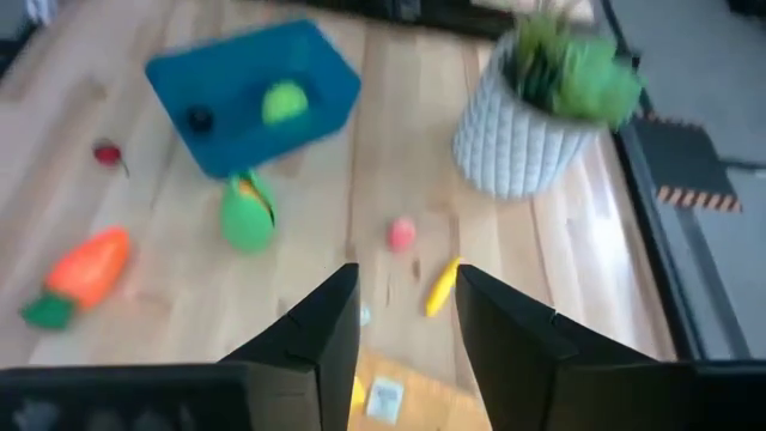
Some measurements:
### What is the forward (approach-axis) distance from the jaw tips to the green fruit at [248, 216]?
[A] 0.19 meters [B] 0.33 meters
A

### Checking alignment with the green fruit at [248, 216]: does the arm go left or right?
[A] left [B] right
A

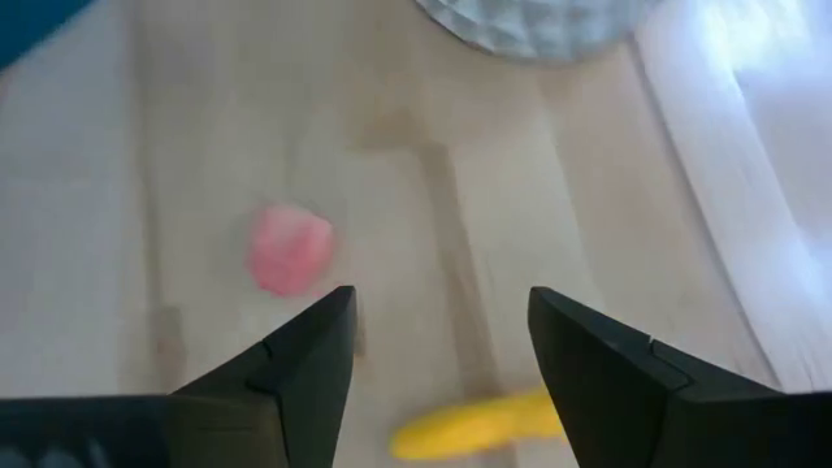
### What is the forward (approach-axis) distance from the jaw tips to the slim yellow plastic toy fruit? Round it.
0.01 meters

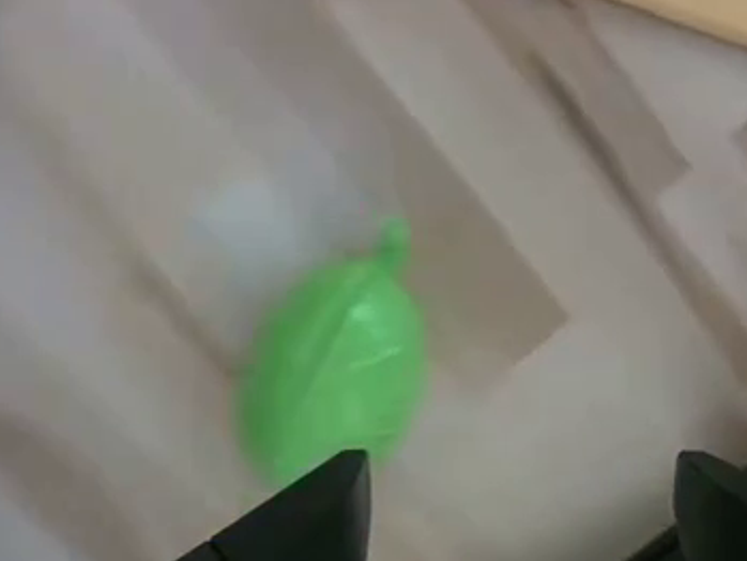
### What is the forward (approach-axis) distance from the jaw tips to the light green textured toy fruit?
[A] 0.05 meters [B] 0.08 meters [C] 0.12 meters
B

